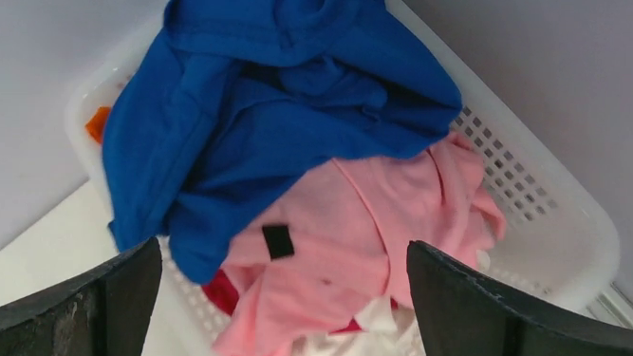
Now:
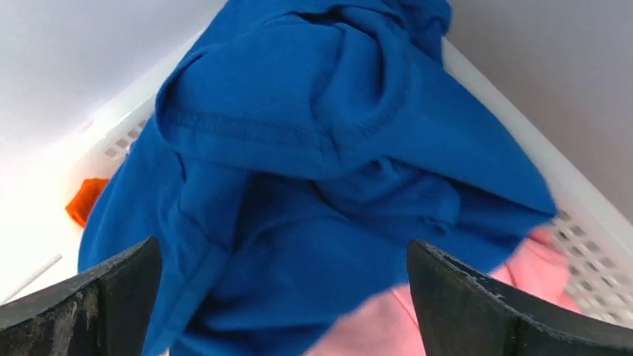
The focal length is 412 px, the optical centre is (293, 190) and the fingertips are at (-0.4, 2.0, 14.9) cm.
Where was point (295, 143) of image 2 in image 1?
[262, 39]
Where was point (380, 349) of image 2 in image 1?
[330, 209]
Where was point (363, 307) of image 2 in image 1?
[316, 175]
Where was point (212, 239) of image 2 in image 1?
[203, 110]
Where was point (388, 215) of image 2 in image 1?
[333, 104]
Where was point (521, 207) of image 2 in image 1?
[435, 103]
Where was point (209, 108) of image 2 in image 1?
[202, 15]
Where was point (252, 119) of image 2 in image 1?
[232, 19]
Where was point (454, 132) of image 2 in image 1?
[379, 42]
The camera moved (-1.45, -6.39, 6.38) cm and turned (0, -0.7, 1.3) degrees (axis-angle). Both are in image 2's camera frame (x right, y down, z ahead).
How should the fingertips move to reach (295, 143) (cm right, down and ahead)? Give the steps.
In image 1: (262, 39)
Lens distortion: small
Without the rotation = (262, 39) rotated by (0, 0.7, -1.3) degrees = (264, 40)
Shift in y = 40 - 143 = -103 px
Pixels from centre = 40 - 190 = -150 px
Depth = (focal length · move down - pixels from centre · move ahead) / shift = (412 · (-6.39) - (-150) · 6.38) / (-103) = (-2632.68 - (-957)) / (-103) = -1675.68 / (-103) = 16.3 cm
Right of the camera = (x - centre x) · depth / focal length = (295 - 293) · 16.3 / 412 = 0.1 cm
Down from the camera = (y - centre y) · depth / focal length = (143 - 190) · 16.3 / 412 = -1.9 cm
Offset = (right, down, depth) - fingertips = (0.1, -1.9, 16.3) - (-0.4, 2.0, 14.9) = (0.5, -3.9, 1.4) cm
Would the fingertips close on that exact spot? no
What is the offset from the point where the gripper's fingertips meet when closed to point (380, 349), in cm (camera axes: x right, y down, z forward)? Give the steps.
In image 1: (330, 209)
Lens distortion: small
Without the rotation = (330, 209) rotated by (0, 0.7, -1.3) degrees = (336, 208)
Shift in y = 208 - 349 = -141 px
Pixels from centre = 208 - 190 = 18 px
Depth = (focal length · move down - pixels from centre · move ahead) / shift = (412 · (-6.39) - 18 · 6.38) / (-141) = (-2632.68 - 114.84) / (-141) = -2747.52 / (-141) = 19.5 cm
Right of the camera = (x - centre x) · depth / focal length = (380 - 293) · 19.5 / 412 = 4.1 cm
Down from the camera = (y - centre y) · depth / focal length = (349 - 190) · 19.5 / 412 = 7.5 cm
Offset = (right, down, depth) - fingertips = (4.1, 7.5, 19.5) - (-0.4, 2.0, 14.9) = (4.5, 5.5, 4.6) cm
Would the fingertips close on that exact spot? no
